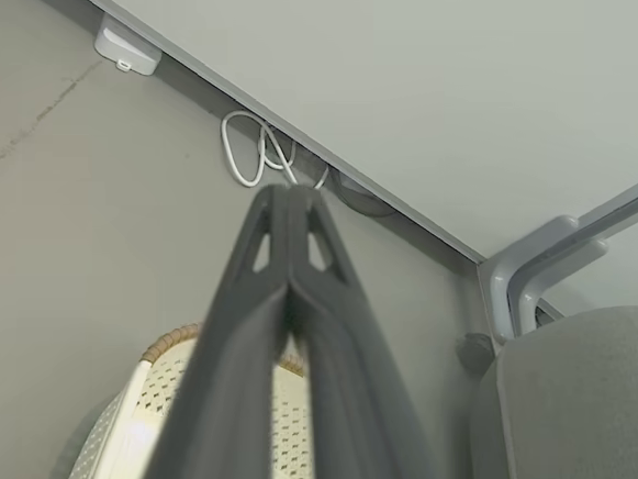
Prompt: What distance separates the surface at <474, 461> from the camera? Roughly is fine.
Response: 74 cm

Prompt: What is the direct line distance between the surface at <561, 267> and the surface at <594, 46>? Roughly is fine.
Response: 42 cm

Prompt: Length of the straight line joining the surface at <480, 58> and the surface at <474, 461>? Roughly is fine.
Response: 53 cm

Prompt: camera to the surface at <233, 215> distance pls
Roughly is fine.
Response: 75 cm

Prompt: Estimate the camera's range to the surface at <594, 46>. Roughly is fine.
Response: 66 cm

